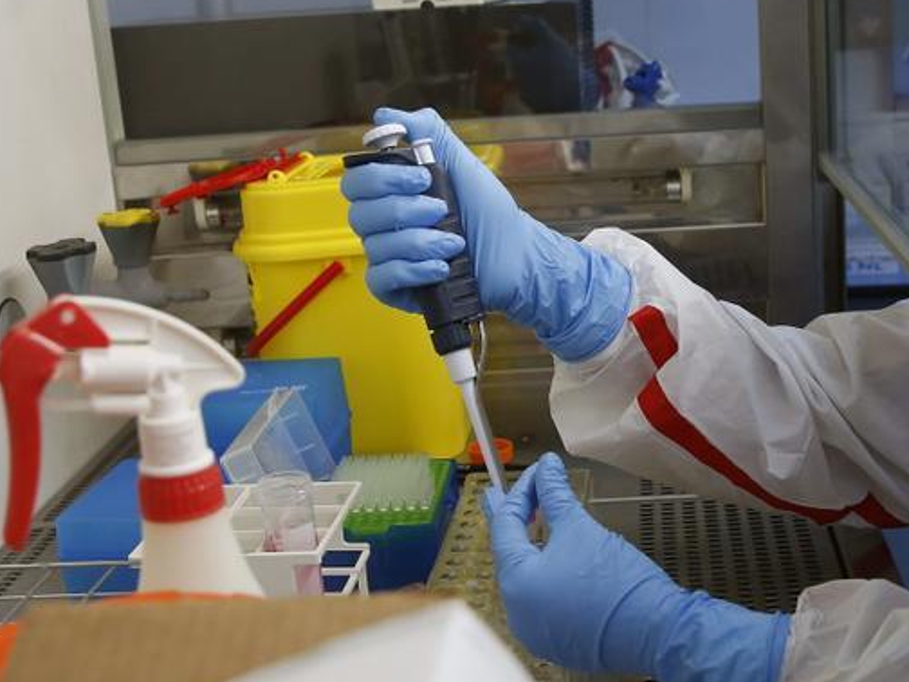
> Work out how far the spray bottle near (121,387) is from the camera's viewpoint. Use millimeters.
633
